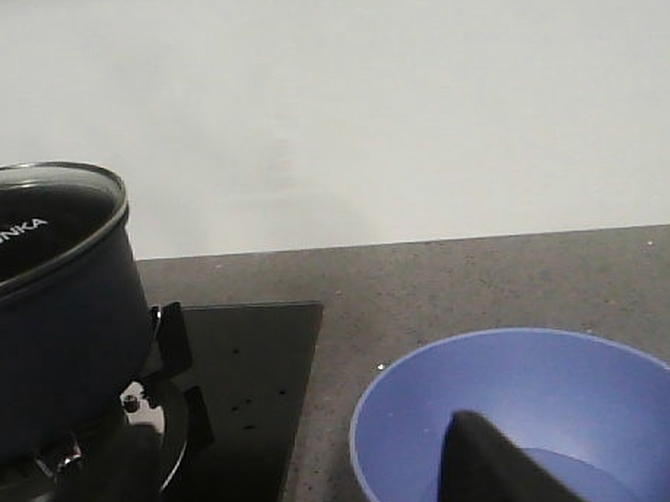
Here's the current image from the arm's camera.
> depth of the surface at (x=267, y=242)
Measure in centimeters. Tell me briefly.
The surface at (x=267, y=242) sits 62.8 cm from the camera.
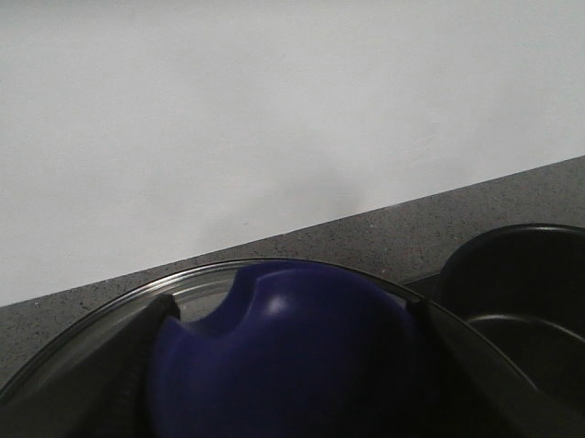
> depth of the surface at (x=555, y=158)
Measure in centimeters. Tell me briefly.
The surface at (x=555, y=158) sits 57.6 cm from the camera.
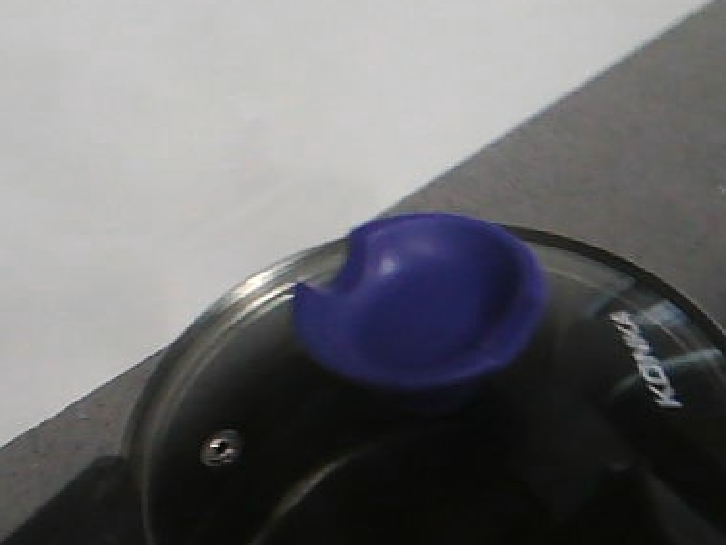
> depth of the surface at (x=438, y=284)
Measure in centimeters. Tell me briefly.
The surface at (x=438, y=284) sits 23.3 cm from the camera.
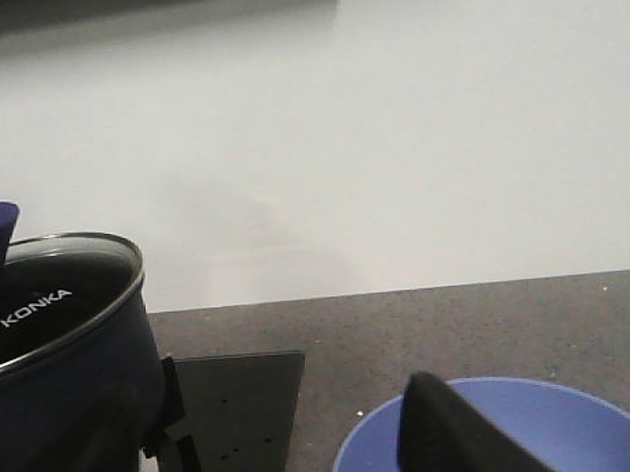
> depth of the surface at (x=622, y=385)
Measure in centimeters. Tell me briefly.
The surface at (x=622, y=385) sits 45.5 cm from the camera.
